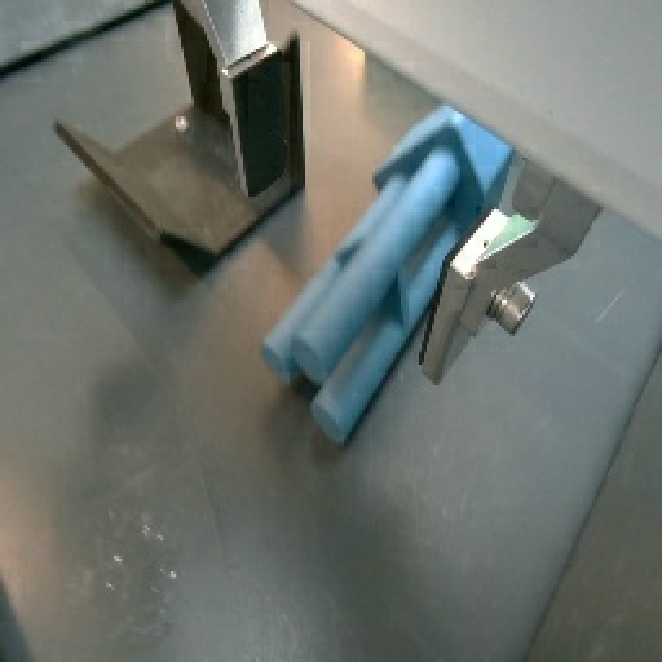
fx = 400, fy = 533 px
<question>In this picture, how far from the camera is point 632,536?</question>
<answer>14.3 centimetres</answer>
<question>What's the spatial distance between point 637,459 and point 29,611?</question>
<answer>24.6 centimetres</answer>
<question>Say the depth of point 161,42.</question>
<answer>39.0 centimetres</answer>
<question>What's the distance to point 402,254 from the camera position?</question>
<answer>17.5 centimetres</answer>
